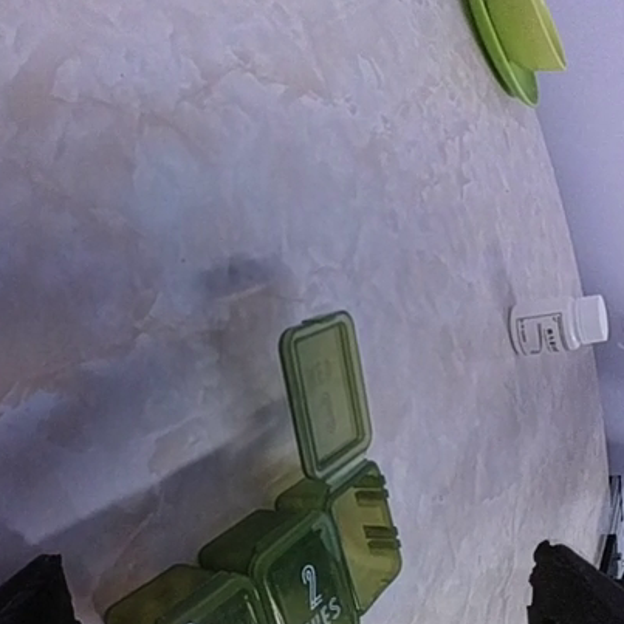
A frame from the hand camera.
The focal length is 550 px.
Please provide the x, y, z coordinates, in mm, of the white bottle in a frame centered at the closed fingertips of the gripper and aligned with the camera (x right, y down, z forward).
(156, -46, 209)
